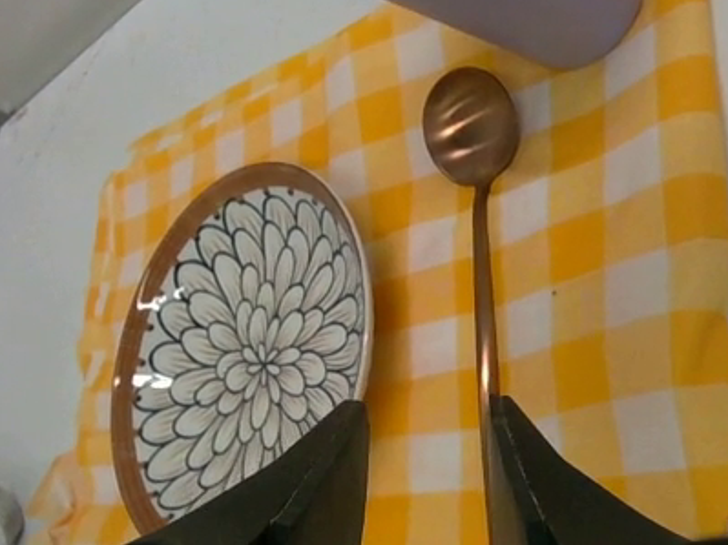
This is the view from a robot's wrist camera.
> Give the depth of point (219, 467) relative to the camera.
0.391 m
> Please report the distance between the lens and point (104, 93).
0.676 m
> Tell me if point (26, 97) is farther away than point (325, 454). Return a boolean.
true
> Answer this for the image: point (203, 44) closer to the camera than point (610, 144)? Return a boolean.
false
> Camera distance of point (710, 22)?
0.265 m
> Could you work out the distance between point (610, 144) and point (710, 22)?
0.059 m
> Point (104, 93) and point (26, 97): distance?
0.255 m
